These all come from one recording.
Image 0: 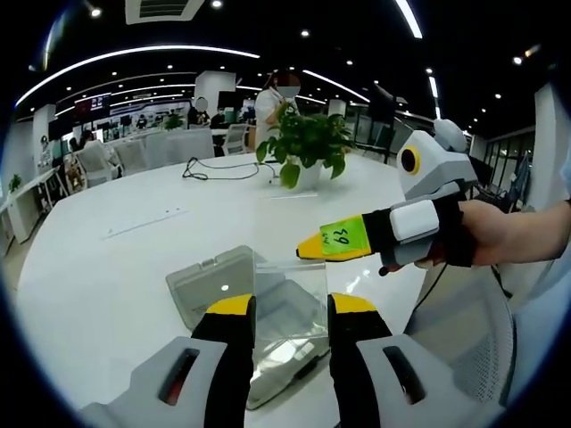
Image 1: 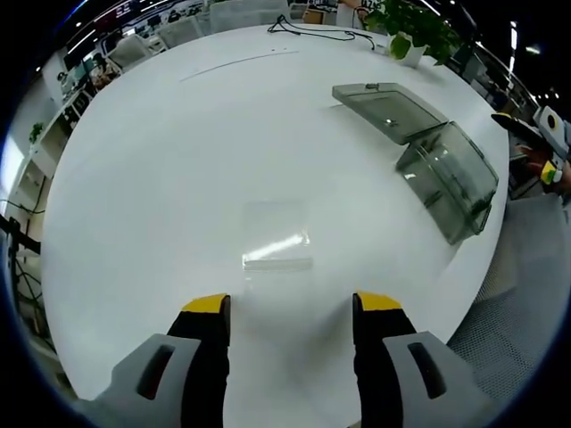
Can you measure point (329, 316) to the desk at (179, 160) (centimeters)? 20.3 cm
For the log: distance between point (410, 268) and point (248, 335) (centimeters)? 14.2 cm
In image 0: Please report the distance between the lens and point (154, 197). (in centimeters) 53.0 cm
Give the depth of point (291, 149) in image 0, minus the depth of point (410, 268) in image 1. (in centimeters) 46.6 cm
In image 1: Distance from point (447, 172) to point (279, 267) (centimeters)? 24.9 cm
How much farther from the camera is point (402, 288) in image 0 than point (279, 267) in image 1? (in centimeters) 17.0 cm
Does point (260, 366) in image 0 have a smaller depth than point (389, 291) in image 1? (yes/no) No
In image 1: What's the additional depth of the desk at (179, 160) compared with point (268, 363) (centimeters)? 7.0 cm
